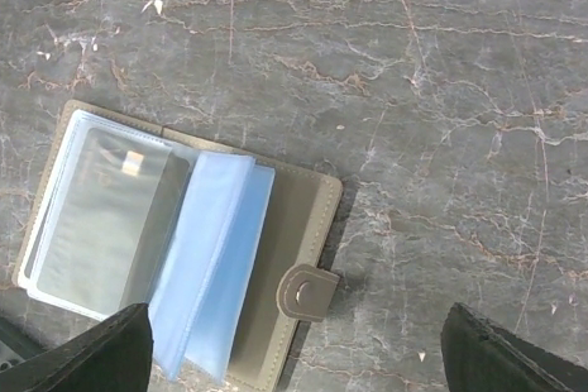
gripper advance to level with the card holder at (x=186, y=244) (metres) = 0.08
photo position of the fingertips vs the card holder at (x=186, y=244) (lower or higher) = lower
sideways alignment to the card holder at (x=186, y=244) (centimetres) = left 5
